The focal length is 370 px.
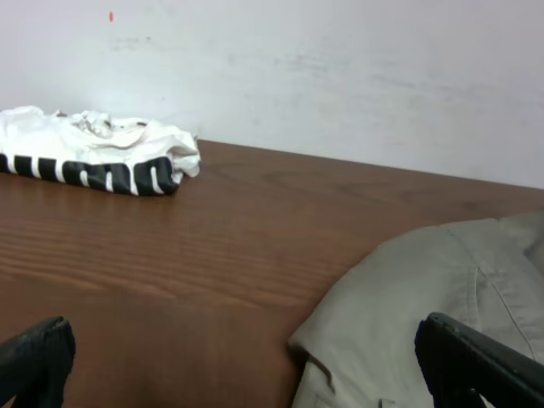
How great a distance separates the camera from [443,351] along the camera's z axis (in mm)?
87

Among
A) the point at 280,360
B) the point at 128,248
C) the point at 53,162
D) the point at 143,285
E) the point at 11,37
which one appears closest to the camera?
the point at 280,360

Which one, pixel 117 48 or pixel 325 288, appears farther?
pixel 117 48

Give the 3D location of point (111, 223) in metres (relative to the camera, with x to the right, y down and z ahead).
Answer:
(-0.172, 0.021, 0.381)

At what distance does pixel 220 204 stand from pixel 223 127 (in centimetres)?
19.4

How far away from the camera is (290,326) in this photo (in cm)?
31.2

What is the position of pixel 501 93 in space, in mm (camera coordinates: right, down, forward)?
(352, -171, 590)

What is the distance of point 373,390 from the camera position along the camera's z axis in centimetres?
22.7

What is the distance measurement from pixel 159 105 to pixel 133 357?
1.384 feet

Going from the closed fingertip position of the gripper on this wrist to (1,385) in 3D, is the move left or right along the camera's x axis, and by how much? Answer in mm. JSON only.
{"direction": "left", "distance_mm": 43}

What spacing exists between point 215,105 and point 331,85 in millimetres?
182

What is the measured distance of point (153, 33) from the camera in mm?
521

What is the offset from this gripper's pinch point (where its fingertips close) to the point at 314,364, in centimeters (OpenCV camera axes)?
(3.6, 7.7, 16.2)

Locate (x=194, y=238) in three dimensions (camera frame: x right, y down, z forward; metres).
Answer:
(-0.083, 0.037, 0.387)

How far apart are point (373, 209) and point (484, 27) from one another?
30.6 cm

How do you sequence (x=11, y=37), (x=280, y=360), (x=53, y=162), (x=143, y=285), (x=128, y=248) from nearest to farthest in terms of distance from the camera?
(x=280, y=360), (x=143, y=285), (x=128, y=248), (x=53, y=162), (x=11, y=37)

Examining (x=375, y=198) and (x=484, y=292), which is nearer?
(x=484, y=292)

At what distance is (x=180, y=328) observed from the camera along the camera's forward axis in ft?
0.945

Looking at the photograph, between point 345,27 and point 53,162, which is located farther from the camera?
point 345,27

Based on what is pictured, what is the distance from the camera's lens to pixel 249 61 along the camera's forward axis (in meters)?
0.548

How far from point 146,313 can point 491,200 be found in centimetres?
55.9

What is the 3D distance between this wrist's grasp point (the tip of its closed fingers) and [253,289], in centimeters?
25.0

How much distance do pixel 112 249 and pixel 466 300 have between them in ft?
1.030

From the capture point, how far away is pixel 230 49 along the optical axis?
537mm

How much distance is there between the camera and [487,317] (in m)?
0.295

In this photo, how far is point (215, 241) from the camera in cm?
38.9

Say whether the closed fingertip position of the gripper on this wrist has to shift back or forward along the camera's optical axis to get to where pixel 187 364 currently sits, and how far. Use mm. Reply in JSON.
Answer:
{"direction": "forward", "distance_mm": 168}
